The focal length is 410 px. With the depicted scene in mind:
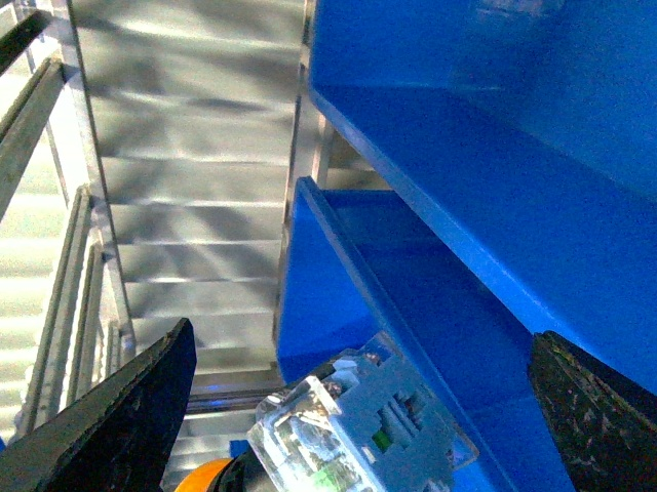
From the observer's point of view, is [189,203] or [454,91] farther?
[189,203]

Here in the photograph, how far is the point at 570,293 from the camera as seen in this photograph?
18.9 cm

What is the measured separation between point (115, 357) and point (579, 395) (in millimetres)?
1288

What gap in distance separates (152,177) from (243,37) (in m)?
0.406

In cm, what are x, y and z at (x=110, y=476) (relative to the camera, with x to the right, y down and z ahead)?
(-3.6, 3.8, 6.7)

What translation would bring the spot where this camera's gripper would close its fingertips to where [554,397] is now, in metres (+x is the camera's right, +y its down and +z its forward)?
(0.041, 0.010, -0.012)

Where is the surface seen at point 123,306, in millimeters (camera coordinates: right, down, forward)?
(-589, 163, 1168)

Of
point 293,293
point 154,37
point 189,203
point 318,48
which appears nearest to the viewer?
point 318,48

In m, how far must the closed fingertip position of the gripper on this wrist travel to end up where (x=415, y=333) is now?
0.220

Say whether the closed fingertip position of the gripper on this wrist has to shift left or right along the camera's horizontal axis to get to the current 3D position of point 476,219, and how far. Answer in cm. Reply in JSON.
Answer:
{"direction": "right", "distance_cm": 7.7}

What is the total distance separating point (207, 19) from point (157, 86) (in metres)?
0.181

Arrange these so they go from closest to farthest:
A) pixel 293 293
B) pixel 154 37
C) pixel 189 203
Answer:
pixel 293 293 → pixel 154 37 → pixel 189 203

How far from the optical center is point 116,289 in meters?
1.122

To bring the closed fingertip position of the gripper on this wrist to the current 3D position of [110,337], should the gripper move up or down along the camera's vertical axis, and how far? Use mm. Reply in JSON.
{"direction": "down", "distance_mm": 228}

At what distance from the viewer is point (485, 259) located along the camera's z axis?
211 millimetres

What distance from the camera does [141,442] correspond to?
0.248ft

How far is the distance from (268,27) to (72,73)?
15.87 inches

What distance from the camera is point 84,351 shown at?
0.795m

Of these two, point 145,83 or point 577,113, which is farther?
point 145,83

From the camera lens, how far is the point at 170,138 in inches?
38.37

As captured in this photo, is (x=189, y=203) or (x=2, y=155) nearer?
(x=2, y=155)

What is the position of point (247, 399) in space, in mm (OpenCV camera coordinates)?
(-246, 454, 1241)

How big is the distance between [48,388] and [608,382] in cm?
66.9

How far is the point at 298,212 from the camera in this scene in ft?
1.723

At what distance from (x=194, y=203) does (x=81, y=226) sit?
289 millimetres

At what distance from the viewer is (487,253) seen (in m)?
0.210

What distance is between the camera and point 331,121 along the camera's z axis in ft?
1.302
